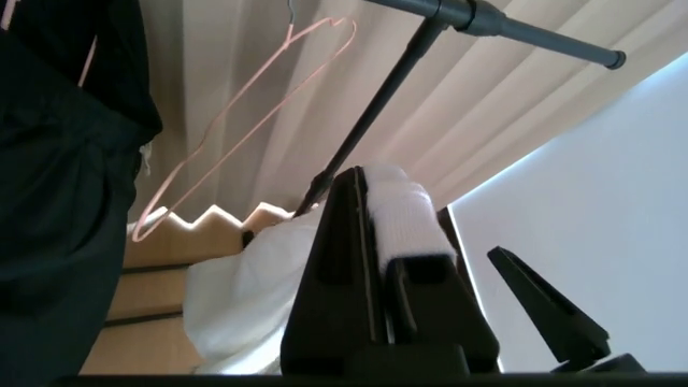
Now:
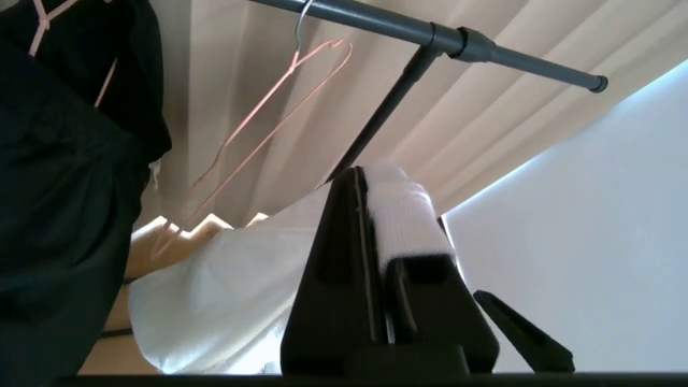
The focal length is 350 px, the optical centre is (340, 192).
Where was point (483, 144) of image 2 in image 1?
[489, 131]
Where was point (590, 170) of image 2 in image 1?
[600, 158]
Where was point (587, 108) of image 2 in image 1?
[596, 95]
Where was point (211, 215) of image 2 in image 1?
[213, 206]
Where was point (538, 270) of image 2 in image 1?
[543, 260]
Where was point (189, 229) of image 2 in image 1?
[190, 219]
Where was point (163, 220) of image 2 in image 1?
[164, 210]
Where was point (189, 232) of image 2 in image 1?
[191, 223]
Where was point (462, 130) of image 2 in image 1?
[468, 116]
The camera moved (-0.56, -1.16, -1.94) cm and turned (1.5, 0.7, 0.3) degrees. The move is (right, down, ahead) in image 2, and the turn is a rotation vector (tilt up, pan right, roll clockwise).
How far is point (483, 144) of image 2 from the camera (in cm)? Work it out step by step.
In image 1: (489, 131)
Lens distortion: small
Without the rotation = (489, 131) rotated by (-1.5, -0.7, -0.3) degrees = (483, 140)
Parallax in y = 140 − 144 = -4 px, too small to triangulate
Depth by eye ≈ 117.5 cm
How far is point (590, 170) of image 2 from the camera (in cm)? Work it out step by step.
In image 1: (600, 158)
Lens distortion: small
Without the rotation = (600, 158) rotated by (-1.5, -0.7, -0.3) degrees = (593, 166)
Parallax in y = 166 − 170 = -4 px, too small to triangulate
Depth by eye ≈ 111.2 cm
